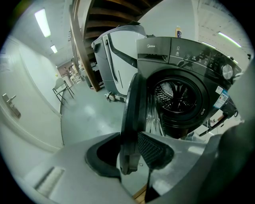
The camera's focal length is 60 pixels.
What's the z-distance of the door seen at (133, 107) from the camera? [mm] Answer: Roughly 104 mm
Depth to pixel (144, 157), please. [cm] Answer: Roughly 7.5 cm
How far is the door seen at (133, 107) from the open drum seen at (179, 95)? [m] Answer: Roughly 0.817 m
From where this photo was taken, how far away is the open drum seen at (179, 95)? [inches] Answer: Roughly 24.4 in
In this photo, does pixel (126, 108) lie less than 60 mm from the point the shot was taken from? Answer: No
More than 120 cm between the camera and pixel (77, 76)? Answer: Yes
